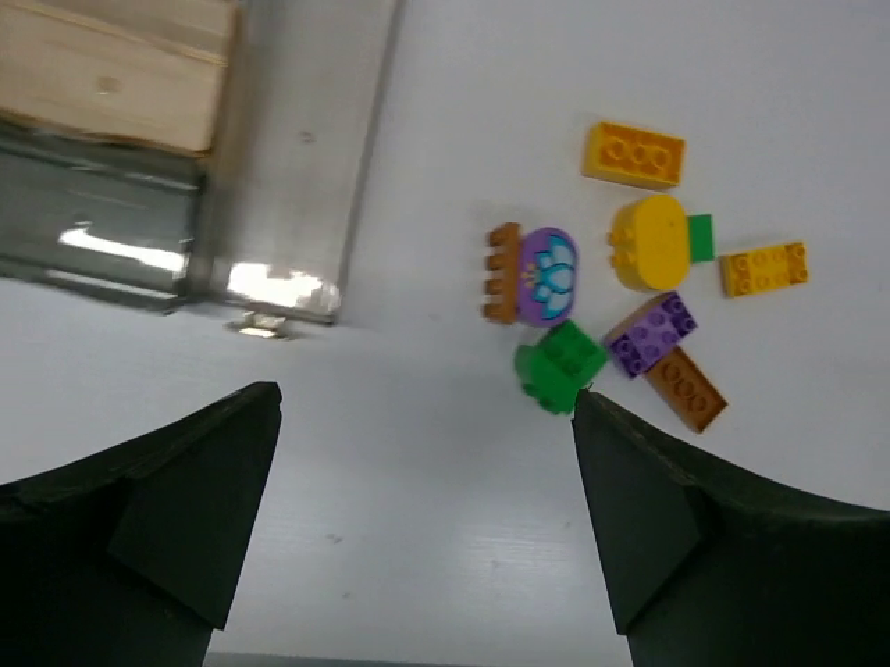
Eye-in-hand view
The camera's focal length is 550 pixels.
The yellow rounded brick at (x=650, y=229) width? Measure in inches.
around 1.8 inches
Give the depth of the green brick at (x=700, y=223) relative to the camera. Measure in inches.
around 14.3 inches
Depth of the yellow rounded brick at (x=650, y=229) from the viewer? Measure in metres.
around 0.357 metres
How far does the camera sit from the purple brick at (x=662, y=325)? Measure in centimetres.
around 37.5 centimetres
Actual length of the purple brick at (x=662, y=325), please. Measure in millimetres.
around 60 millimetres
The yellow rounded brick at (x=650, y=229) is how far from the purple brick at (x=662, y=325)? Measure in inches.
around 2.6 inches
